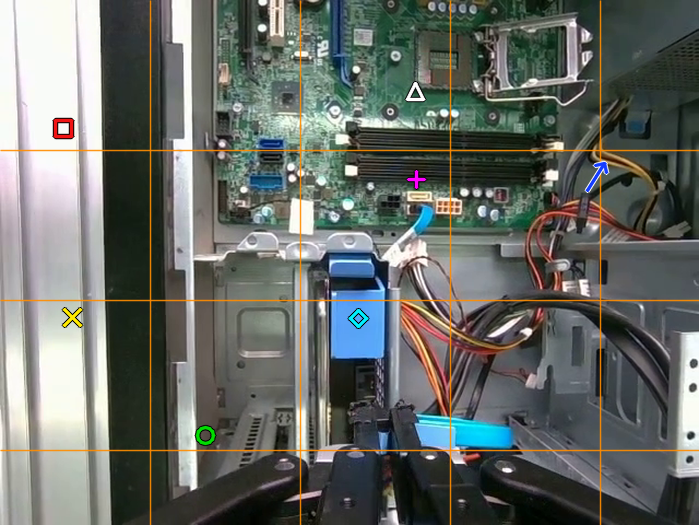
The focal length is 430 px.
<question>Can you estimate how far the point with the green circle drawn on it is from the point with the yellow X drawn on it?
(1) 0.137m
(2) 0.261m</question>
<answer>1</answer>
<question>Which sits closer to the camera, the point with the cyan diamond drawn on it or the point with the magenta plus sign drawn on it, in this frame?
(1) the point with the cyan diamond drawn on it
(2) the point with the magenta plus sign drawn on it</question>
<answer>1</answer>
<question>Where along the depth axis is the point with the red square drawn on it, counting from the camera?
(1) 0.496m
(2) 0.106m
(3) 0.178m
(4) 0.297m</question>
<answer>4</answer>
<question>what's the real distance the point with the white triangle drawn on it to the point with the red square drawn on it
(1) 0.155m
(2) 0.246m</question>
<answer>2</answer>
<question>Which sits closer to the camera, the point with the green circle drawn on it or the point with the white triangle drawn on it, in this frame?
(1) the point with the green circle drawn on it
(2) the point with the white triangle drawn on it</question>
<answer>1</answer>
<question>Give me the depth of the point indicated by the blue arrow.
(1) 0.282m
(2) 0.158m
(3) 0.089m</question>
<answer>1</answer>
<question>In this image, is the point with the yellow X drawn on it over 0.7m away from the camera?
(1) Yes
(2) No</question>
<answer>2</answer>
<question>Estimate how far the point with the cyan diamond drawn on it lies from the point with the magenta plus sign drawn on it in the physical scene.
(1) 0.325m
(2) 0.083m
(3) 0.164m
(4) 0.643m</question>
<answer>3</answer>
